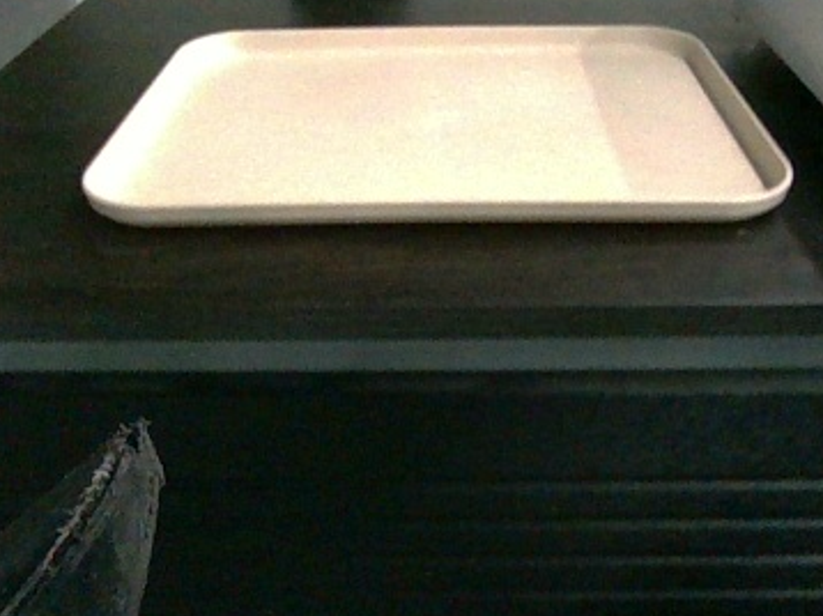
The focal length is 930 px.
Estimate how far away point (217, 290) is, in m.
0.35
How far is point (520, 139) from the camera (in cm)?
45.6
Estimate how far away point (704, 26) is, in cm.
60.0
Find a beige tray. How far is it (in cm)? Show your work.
Pixel: (355, 125)
Endpoints: (117, 127), (759, 122)
Size in pixels = √((759 − 117)² + (127 − 122)²) = 642 px
True size ≈ 30.6 cm
Depth = focal length × true size ÷ size in pixels = 930 × 30.6 ÷ 642 = 44.3 cm
